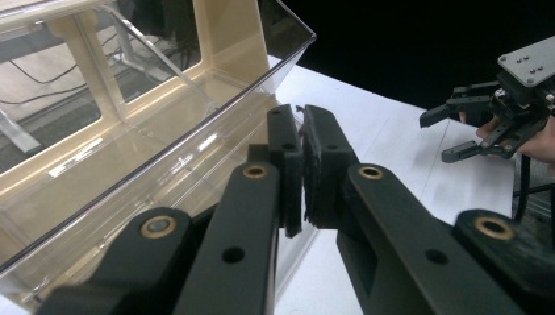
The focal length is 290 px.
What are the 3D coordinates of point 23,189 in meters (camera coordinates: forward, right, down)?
(0.221, -0.198, 0.025)

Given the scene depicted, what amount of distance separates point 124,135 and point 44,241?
171 mm

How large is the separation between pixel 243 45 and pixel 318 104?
25.4cm

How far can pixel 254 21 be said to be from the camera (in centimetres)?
28.2

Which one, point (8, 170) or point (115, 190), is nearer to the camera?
point (115, 190)

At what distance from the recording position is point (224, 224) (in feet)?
0.199

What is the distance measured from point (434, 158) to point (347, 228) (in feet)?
1.406

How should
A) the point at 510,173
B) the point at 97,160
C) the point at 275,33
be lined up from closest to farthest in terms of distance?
the point at 97,160
the point at 275,33
the point at 510,173

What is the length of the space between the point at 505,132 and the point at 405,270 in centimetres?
39.7

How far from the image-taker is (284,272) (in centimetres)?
30.8

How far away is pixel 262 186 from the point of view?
0.073 meters

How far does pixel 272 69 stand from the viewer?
21.1 cm

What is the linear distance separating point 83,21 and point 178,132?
0.372ft

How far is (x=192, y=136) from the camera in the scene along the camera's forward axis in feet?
0.544

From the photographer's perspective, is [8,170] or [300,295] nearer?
[8,170]

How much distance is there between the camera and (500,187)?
41.1 cm

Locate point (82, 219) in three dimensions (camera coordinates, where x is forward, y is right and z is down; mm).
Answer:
(124, -85, 27)

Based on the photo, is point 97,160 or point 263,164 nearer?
point 263,164

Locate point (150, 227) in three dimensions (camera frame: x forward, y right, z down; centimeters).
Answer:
(6.3, -2.8, 1.5)

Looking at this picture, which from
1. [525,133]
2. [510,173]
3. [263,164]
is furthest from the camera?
[510,173]

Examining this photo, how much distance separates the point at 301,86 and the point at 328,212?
505 millimetres

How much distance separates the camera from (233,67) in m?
0.331

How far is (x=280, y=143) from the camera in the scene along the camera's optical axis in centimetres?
9.5
